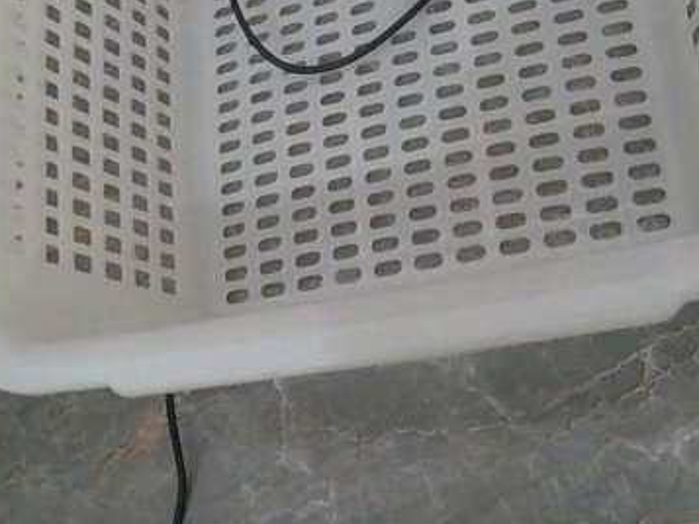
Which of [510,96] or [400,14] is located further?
[400,14]

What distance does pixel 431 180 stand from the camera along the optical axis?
294 mm

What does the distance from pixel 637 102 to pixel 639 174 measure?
2.7 centimetres

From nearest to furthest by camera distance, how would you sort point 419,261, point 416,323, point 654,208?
point 416,323
point 654,208
point 419,261

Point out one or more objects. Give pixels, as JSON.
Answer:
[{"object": "black strand", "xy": [181, 493]}]

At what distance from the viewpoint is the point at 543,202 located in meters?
0.278

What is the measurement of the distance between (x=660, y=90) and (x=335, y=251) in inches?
5.10

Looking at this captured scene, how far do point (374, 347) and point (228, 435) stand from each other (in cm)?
13.8

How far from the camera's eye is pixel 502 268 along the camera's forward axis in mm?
276

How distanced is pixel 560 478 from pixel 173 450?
0.152m

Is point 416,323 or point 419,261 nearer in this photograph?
point 416,323

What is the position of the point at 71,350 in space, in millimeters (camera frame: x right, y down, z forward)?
(-77, 25, 207)

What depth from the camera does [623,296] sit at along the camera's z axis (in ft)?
0.545

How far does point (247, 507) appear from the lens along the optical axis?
288 millimetres

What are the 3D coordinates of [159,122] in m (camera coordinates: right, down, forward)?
(-0.077, -0.056, 0.313)

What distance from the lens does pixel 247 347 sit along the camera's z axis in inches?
7.50

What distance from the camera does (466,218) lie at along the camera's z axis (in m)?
0.286

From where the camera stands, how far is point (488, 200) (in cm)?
28.5
